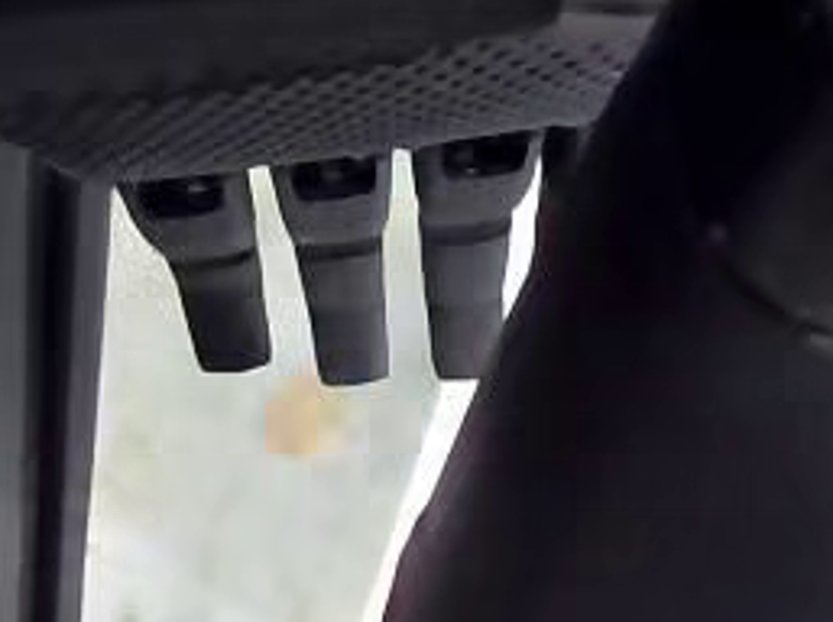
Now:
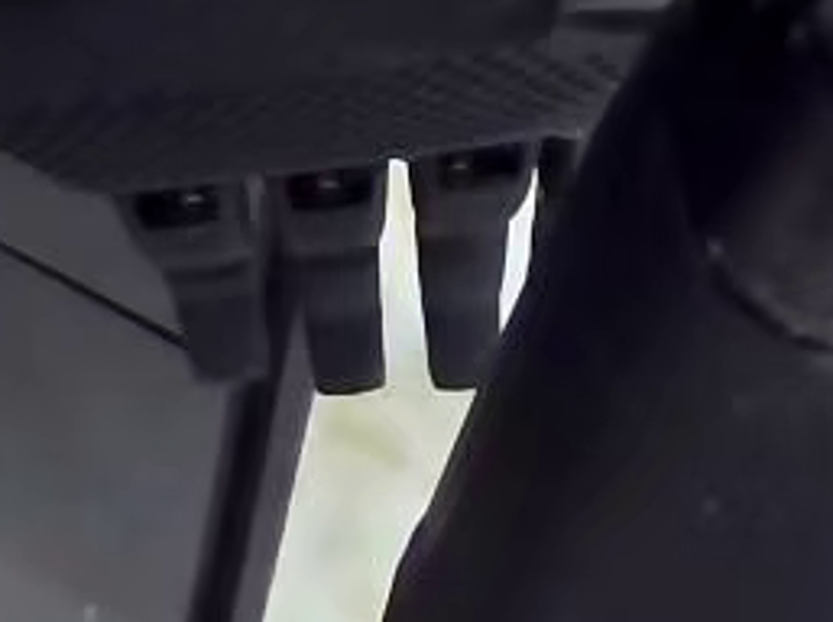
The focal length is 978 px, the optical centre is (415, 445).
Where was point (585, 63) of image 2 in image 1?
on the gripper
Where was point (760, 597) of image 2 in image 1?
on the gripper
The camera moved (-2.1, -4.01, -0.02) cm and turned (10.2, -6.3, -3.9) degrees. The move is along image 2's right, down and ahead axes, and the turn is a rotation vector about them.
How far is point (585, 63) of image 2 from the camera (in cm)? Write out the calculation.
Match in image 1: it moves with the camera, so can't triangulate
Depth ≈ 6.9 cm
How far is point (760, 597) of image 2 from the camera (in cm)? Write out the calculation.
Match in image 1: it moves with the camera, so can't triangulate
Depth ≈ 5.5 cm
